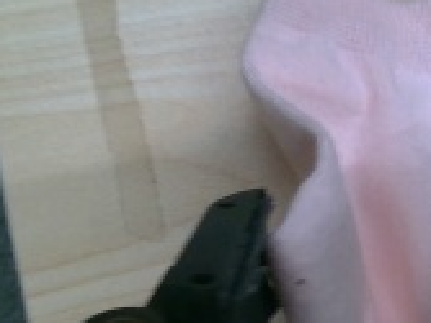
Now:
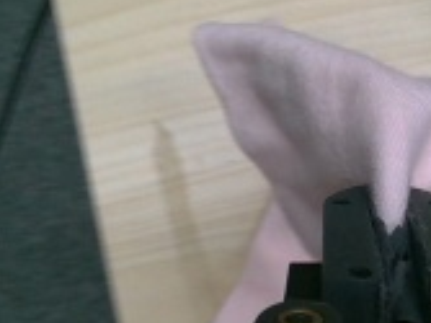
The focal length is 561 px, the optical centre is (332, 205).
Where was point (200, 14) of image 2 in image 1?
out of view
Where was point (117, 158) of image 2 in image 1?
out of view
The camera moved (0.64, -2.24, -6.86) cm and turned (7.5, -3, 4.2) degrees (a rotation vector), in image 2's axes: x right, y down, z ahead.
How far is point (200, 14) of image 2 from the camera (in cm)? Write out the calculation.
Match in image 1: out of view, so can't triangulate
Depth ≈ 23.1 cm
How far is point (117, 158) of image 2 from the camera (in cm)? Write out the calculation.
Match in image 1: out of view, so can't triangulate
Depth ≈ 21.9 cm
